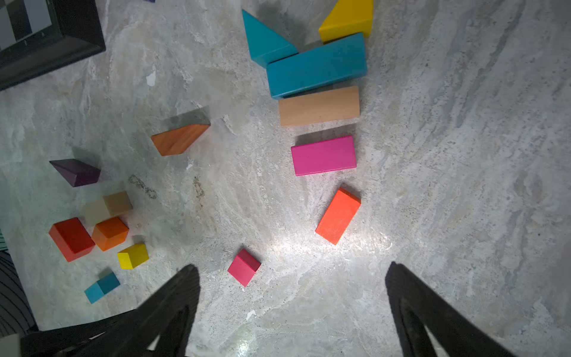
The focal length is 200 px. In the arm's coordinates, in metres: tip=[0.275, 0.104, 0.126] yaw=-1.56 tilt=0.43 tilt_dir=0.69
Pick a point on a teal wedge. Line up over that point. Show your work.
Teal wedge: pixel (265, 41)
Where the gripper would land: (322, 215)
Error right in the image ≈ -0.051 m
Error up in the image ≈ 0.151 m
Image right, in the arm's axes = (cos(yaw), sin(yaw)) = (cos(-1.56), sin(-1.56)) = (0.011, -1.000)
Image up, in the arm's axes = (-sin(yaw), cos(yaw)) = (1.000, 0.011)
Move = error right · image right + error up · image up = -0.051 · (0.011, -1.000) + 0.151 · (1.000, 0.011) = (0.150, 0.053) m
Target = tip + move = (0.275, 0.104) + (0.150, 0.053) = (0.425, 0.157) m
Distance to move = √(0.150² + 0.053²) = 0.159 m
Already lined up (within 0.02 m)? 0.159 ≥ 0.02, so no
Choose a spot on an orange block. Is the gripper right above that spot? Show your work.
Orange block: pixel (337, 216)
Where the gripper would land: (322, 215)
Error right in the image ≈ 0.015 m
Error up in the image ≈ 0.001 m
Image right, in the arm's axes = (cos(yaw), sin(yaw)) = (cos(-1.56), sin(-1.56)) = (0.011, -1.000)
Image up, in the arm's axes = (-sin(yaw), cos(yaw)) = (1.000, 0.011)
Move = error right · image right + error up · image up = 0.015 · (0.011, -1.000) + 0.001 · (1.000, 0.011) = (0.001, -0.015) m
Target = tip + move = (0.275, 0.104) + (0.001, -0.015) = (0.276, 0.089) m
Distance to move = √(0.001² + (-0.015)²) = 0.015 m
Lined up (within 0.02 m)? 0.015 < 0.02, so yes
